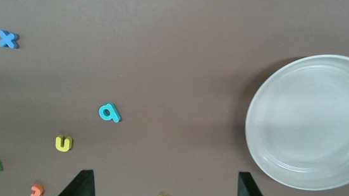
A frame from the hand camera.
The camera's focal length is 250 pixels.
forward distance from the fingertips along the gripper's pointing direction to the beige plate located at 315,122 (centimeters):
19
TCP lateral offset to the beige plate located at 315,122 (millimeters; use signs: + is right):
204
